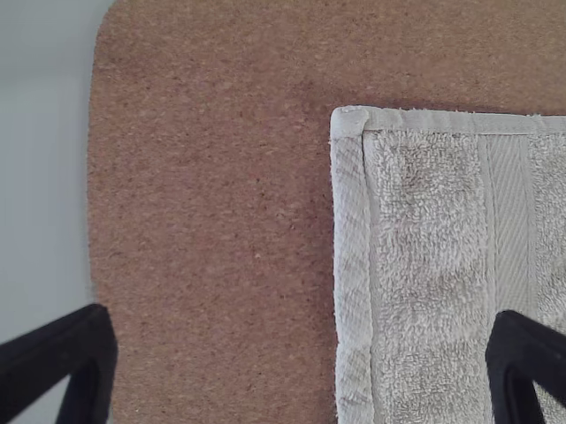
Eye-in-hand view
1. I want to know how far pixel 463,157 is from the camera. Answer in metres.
0.186m
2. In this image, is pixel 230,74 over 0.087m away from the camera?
yes
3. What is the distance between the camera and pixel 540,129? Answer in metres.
0.191m
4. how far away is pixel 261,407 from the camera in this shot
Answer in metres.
0.173m
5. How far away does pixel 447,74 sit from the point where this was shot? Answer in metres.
0.189m
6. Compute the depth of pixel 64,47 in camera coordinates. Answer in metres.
0.175m
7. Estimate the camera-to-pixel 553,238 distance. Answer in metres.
0.188m
